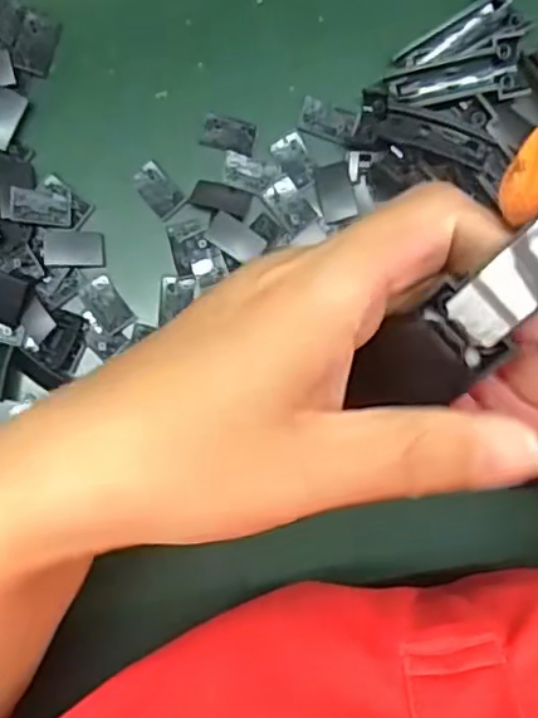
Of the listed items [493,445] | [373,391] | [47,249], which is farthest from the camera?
[47,249]

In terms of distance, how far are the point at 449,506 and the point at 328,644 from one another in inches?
5.57

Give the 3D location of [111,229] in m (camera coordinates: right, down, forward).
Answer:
(-0.072, -0.059, 0.337)

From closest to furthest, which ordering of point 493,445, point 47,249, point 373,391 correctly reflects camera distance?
point 493,445 → point 373,391 → point 47,249

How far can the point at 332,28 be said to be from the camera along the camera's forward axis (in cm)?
34.0

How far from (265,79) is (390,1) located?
6.6 centimetres

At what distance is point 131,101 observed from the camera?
1.112ft

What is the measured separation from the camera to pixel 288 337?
0.554ft

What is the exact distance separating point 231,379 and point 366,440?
0.121ft

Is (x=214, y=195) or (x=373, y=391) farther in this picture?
(x=214, y=195)

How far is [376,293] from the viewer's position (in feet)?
0.565

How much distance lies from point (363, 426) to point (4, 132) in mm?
241

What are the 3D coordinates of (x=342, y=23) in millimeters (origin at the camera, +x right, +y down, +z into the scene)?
(33, -151, 339)

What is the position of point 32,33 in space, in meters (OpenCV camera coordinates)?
(-0.106, -0.146, 0.335)

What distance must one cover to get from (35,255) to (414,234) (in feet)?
0.673

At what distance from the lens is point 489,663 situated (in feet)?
0.687

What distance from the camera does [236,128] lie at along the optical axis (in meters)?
0.336

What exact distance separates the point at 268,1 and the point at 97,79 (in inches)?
3.34

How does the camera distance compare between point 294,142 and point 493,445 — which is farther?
point 294,142

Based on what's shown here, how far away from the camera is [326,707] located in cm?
19.6

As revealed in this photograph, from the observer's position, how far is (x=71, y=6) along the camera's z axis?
0.337m

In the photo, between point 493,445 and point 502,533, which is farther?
point 502,533

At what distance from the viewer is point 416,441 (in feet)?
0.577
